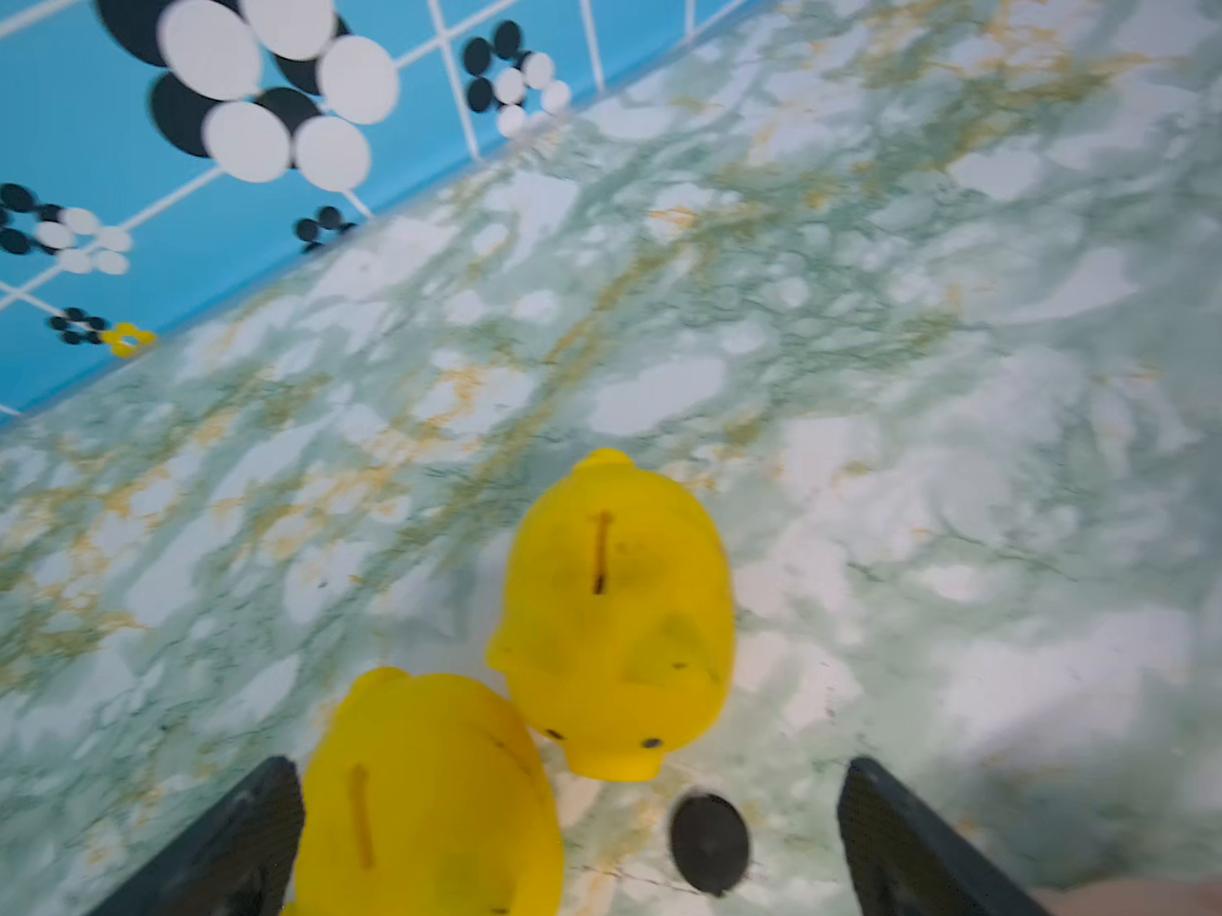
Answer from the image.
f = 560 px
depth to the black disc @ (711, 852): 24.6 cm
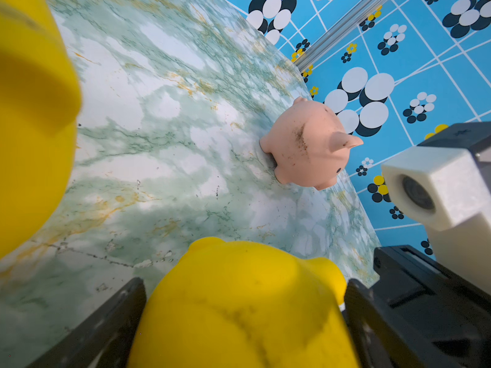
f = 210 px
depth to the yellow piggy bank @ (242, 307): 7.3 cm
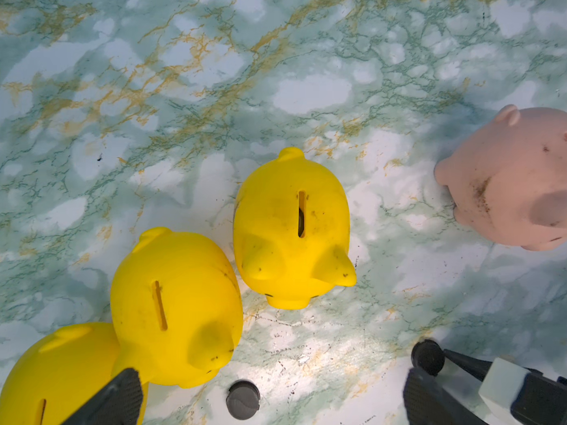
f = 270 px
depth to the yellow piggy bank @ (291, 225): 19.0 cm
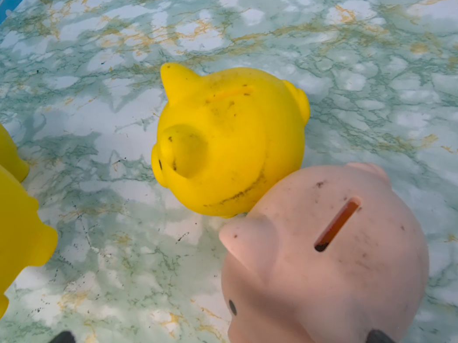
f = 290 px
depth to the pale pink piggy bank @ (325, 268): 12.7 cm
